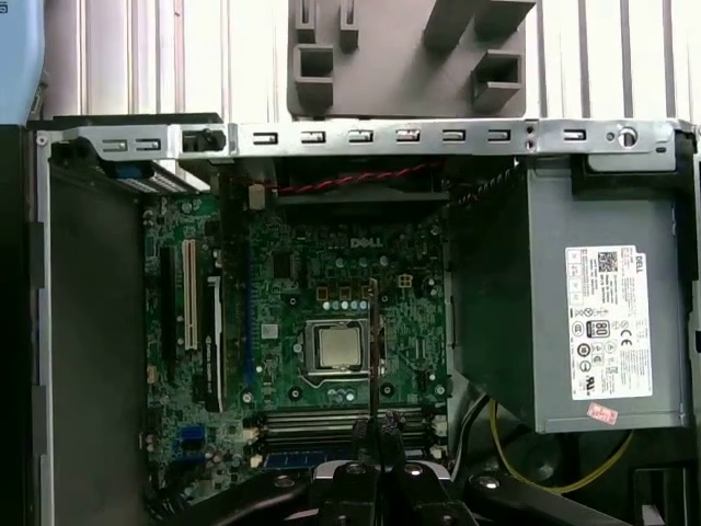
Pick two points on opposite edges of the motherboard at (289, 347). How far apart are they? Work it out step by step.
True size ~ 24.3 cm
Edges: (147, 347), (445, 349)
Size in pixels = sqrt((445 - 147)**2 + (349 - 347)**2) = 298 px
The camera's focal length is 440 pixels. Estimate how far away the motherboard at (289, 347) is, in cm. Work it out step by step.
Depth = focal length * true size / size in pixels = 440 * 24.3 / 298 = 35.9 cm
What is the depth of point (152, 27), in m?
0.369
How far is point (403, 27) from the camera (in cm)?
37.2
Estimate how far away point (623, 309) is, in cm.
22.0
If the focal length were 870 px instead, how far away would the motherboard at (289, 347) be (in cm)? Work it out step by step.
Depth = focal length * true size / size in pixels = 870 * 24.3 / 298 = 70.9 cm
